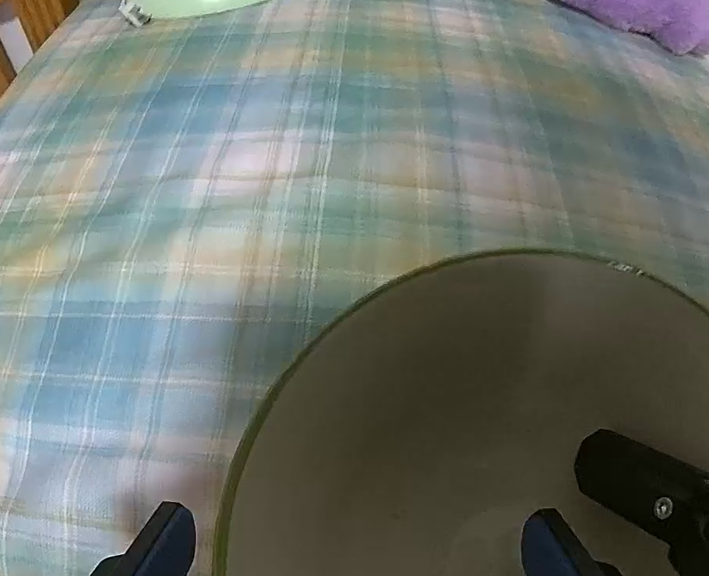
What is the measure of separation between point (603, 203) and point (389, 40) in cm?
19.5

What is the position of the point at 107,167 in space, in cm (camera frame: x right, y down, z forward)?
(-14.2, -7.6, 24.8)

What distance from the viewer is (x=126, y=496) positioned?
0.515 feet

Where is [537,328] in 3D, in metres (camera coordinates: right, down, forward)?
(0.043, 0.008, 0.107)

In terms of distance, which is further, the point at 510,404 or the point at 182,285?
the point at 182,285

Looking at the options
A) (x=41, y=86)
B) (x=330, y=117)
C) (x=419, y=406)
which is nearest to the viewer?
(x=419, y=406)

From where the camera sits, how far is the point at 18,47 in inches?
19.34

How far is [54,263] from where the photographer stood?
8.36 inches

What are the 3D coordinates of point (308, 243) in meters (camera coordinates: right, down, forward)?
(-0.021, -0.021, 0.221)

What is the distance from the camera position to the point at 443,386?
4.33 inches

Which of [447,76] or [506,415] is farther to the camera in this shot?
[447,76]

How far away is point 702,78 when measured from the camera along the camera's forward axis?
1.261 feet

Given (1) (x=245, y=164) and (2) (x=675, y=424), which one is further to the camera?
(1) (x=245, y=164)

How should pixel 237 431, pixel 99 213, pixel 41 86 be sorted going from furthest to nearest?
1. pixel 41 86
2. pixel 99 213
3. pixel 237 431

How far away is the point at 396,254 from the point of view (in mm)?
221

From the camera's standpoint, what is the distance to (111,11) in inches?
14.59

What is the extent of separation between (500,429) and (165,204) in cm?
19.5

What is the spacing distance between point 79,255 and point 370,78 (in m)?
0.207

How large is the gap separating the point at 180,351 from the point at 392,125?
0.570ft

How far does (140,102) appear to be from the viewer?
28.1cm

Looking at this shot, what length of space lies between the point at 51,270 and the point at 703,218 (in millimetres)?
391

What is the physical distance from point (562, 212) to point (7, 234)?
31.1 centimetres

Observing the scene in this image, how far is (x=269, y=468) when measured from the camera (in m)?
0.085
